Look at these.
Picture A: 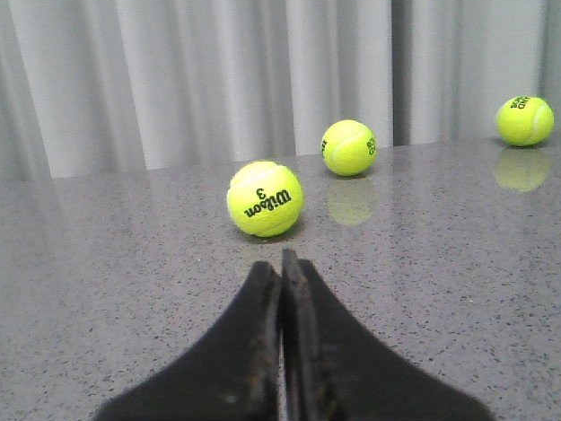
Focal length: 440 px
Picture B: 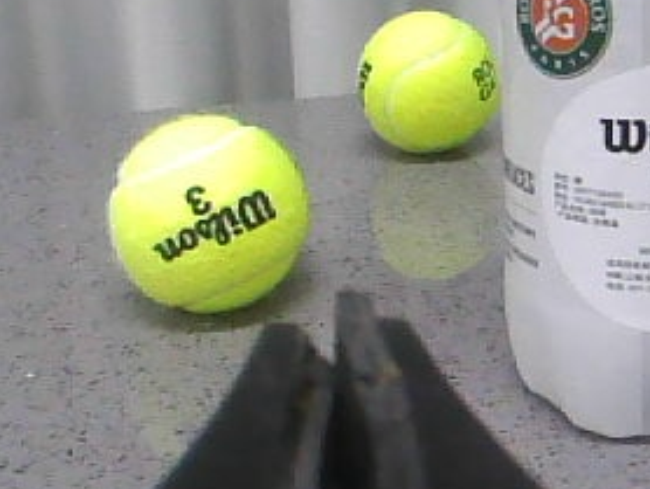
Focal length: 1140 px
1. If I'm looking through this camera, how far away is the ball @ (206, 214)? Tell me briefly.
About 368 mm.
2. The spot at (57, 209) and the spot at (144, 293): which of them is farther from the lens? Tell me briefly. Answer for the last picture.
The more distant is the spot at (57, 209).
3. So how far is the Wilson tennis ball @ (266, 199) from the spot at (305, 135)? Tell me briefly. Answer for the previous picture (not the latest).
roughly 313 mm
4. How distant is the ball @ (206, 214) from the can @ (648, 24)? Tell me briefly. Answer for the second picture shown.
Roughly 159 mm in a straight line.
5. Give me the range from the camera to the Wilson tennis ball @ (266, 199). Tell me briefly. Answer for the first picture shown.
Depth: 365 mm.
